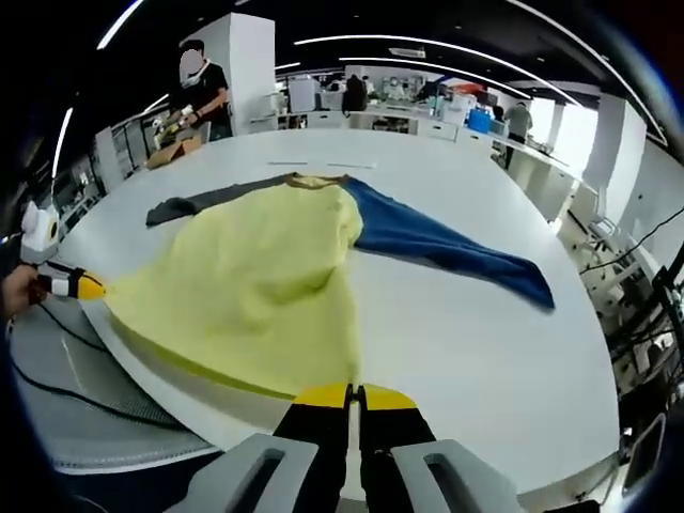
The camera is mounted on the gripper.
- How much farther off is point [478, 181] than point [423, 392]?
- around 34.0 cm
- What's the range from the camera to point [281, 154]?
- around 60.0 cm
- Which one is more in the foreground, point [204, 271] or point [243, 432]?
- point [243, 432]
- Give the depth of point [481, 250] relative to the camera.
- around 27.2 cm
- Give the depth of point [323, 263] relative to the camera.
- around 23.0 cm
- What distance is there between point [423, 392] and point [478, 181]?
- around 56.4 cm
